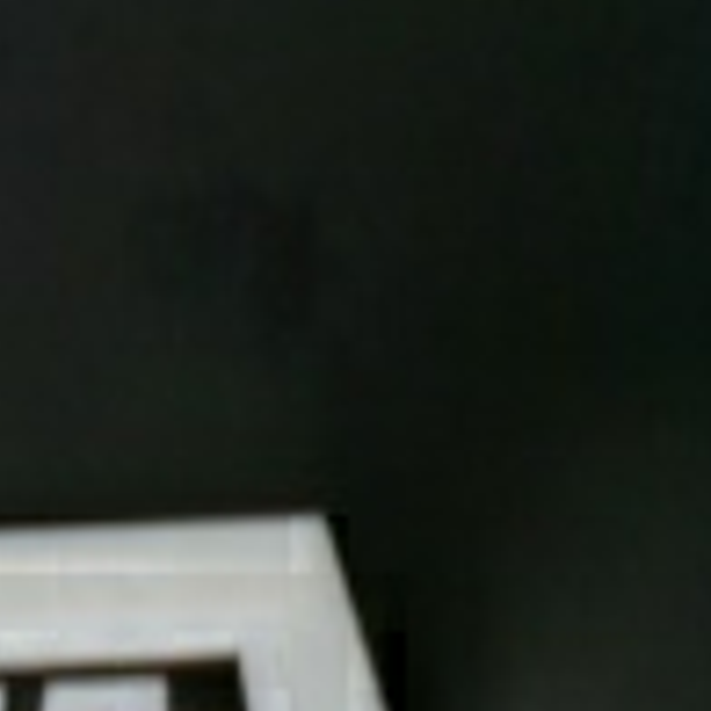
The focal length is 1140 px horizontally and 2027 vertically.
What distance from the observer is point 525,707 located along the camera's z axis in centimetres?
9.8

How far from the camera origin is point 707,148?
0.094 m

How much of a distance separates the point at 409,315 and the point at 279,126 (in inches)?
0.52

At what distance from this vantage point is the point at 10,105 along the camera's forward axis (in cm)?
8.4

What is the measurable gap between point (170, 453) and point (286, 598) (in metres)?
0.014

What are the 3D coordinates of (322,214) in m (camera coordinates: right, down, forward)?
(-0.003, -0.006, 0.089)

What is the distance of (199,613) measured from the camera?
0.257 ft

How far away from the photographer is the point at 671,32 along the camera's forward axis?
0.092m

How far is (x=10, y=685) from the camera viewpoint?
69 millimetres

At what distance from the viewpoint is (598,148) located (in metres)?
0.092

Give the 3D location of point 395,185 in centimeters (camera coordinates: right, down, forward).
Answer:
(0.3, -0.7, 9.0)

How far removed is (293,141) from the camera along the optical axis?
88 millimetres

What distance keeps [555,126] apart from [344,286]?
1.7 cm

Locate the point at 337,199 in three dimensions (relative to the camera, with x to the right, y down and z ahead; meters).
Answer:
(-0.001, -0.007, 0.089)

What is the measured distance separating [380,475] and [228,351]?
0.014 metres

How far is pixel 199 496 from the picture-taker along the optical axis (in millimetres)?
90

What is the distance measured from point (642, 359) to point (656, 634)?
0.044ft
